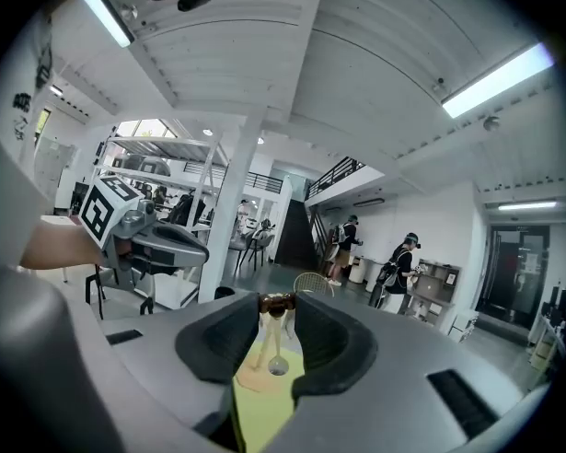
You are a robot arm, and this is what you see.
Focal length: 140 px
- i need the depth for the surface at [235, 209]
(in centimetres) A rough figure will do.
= 177
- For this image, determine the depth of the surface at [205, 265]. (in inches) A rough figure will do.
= 64
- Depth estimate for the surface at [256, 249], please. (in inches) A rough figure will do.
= 109
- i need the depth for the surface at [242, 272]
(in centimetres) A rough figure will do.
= 246
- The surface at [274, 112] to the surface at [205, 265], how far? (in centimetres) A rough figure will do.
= 238
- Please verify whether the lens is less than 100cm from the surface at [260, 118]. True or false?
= false
